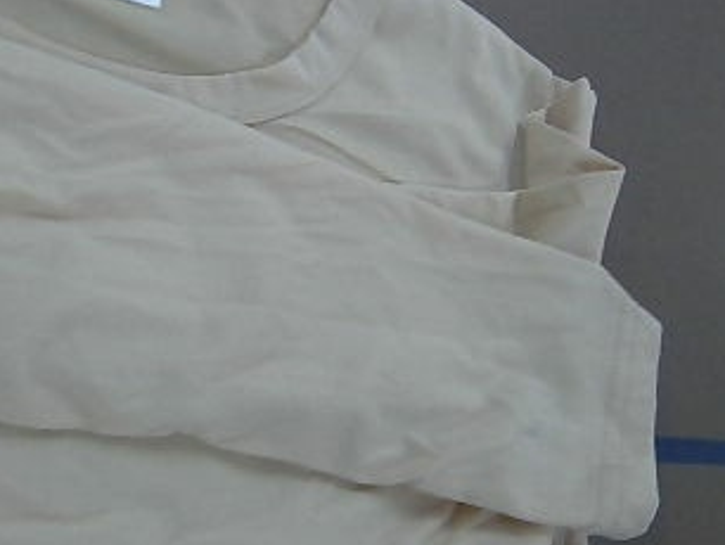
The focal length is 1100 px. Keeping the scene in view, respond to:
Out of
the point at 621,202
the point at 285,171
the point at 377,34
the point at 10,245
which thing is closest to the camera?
the point at 10,245

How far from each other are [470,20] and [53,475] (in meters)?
0.229

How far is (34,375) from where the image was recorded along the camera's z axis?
298 millimetres

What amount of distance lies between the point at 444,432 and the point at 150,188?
0.125m

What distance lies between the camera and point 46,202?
310 millimetres

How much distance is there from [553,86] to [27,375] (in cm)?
24.3

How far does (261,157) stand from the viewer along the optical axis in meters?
0.354

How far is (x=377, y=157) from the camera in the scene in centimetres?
38.7

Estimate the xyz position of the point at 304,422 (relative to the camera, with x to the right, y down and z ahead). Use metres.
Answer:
(-0.018, 0.046, 0.343)

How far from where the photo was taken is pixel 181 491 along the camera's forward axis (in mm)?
320

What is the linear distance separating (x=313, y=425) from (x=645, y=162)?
8.04 inches

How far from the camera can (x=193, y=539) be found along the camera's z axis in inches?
12.52

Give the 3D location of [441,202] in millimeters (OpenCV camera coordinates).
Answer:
(29, -25, 400)

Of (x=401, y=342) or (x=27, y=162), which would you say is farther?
(x=401, y=342)

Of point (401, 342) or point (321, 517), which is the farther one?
point (401, 342)

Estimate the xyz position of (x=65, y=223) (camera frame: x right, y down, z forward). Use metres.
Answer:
(-0.085, -0.014, 0.312)

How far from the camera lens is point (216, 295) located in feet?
1.102

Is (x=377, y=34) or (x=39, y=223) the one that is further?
(x=377, y=34)

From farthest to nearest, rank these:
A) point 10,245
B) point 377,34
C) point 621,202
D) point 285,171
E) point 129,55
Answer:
1. point 621,202
2. point 377,34
3. point 285,171
4. point 129,55
5. point 10,245

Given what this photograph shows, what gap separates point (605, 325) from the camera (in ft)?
1.329

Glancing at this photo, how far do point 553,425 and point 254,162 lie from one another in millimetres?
137

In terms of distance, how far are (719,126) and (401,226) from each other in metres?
0.192

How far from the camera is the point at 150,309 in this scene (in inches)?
12.68
